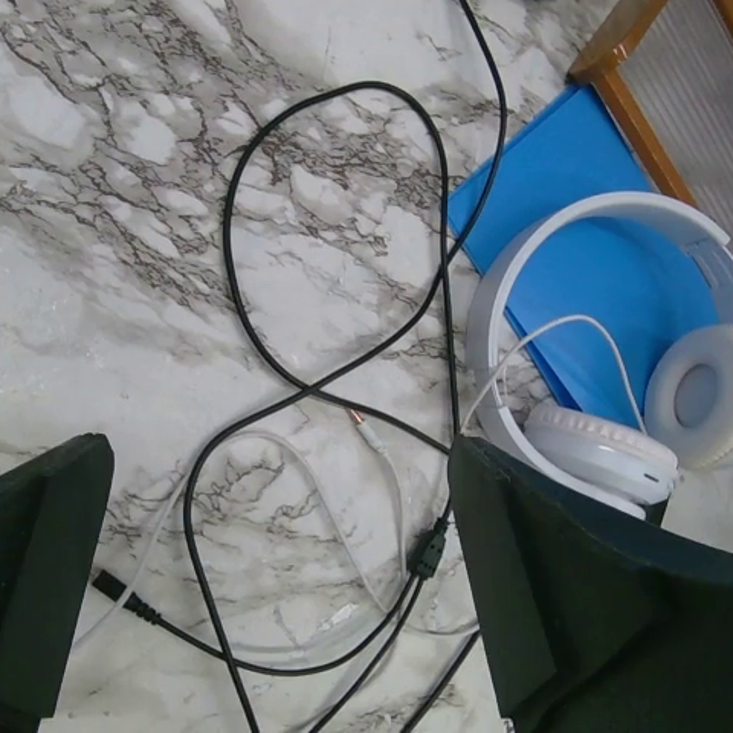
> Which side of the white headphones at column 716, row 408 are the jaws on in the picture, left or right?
Left.
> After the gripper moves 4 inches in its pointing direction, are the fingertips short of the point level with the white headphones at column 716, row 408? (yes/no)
Yes.
